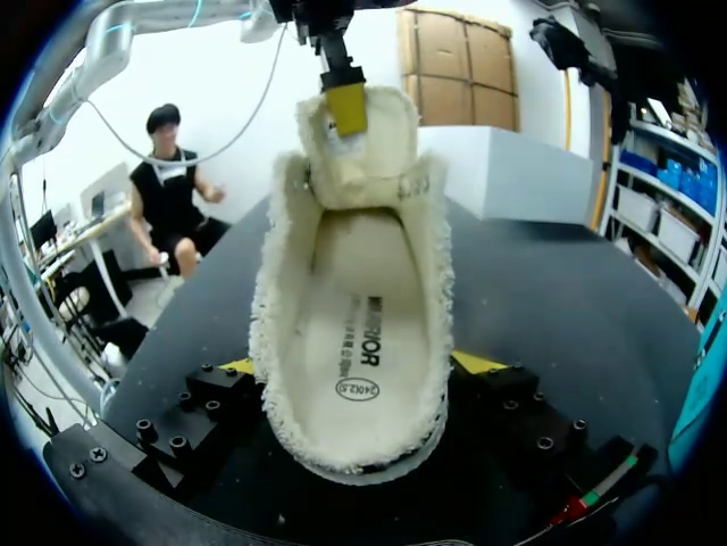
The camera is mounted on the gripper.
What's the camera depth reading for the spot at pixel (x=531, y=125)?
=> ~111.1cm.
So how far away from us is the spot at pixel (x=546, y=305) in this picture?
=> ~15.7cm.
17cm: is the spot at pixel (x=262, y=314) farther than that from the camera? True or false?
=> False.
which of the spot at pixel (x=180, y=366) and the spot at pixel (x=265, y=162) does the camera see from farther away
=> The spot at pixel (x=265, y=162).
